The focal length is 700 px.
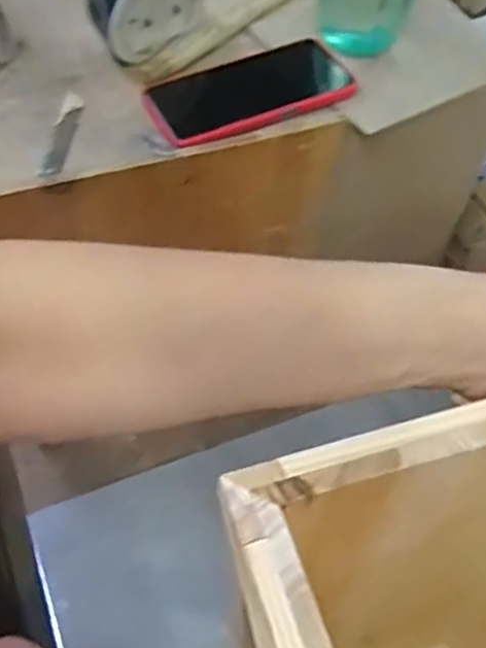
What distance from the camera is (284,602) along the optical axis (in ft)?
0.818

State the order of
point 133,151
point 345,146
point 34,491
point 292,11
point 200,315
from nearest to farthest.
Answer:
point 200,315 < point 133,151 < point 345,146 < point 292,11 < point 34,491

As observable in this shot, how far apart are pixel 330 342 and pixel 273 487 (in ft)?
0.201

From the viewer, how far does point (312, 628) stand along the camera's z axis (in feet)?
0.803

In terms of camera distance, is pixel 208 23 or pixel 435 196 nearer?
pixel 208 23

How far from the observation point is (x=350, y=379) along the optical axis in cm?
29.7

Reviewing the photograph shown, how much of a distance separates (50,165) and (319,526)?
1.116ft

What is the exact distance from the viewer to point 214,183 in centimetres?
54.1

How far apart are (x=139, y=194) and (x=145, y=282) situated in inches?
10.22

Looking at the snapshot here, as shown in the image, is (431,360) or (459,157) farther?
(459,157)

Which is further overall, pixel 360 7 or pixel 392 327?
pixel 360 7

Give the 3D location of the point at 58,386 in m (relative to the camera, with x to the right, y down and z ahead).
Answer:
(-0.070, 0.024, 0.261)

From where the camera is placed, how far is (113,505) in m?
0.719

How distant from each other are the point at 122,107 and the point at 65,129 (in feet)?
0.159

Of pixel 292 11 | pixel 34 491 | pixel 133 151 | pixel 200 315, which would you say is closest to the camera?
pixel 200 315

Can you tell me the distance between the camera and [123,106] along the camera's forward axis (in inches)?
21.39

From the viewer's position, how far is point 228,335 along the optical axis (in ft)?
0.889

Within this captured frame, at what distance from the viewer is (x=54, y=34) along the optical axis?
581 mm

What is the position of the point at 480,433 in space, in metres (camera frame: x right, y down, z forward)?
(0.096, 0.044, 0.291)

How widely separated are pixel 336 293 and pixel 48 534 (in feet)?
1.720

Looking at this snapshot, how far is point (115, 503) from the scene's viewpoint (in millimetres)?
720

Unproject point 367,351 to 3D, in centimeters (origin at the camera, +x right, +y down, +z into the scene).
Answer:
(5.1, 1.1, 29.0)

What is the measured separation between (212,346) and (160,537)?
0.485 m
